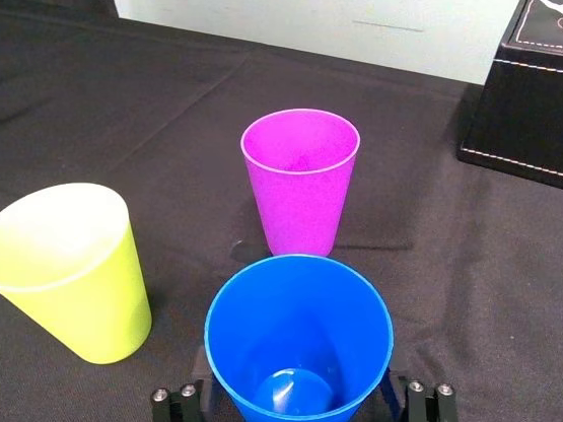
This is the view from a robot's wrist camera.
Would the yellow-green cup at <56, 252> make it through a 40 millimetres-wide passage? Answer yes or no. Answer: no
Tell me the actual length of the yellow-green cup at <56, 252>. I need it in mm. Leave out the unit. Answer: 87
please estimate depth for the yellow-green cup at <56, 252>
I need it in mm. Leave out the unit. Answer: 201
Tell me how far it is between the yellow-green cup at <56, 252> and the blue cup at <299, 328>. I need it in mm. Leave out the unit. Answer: 128
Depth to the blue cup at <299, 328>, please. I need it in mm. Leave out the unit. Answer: 182
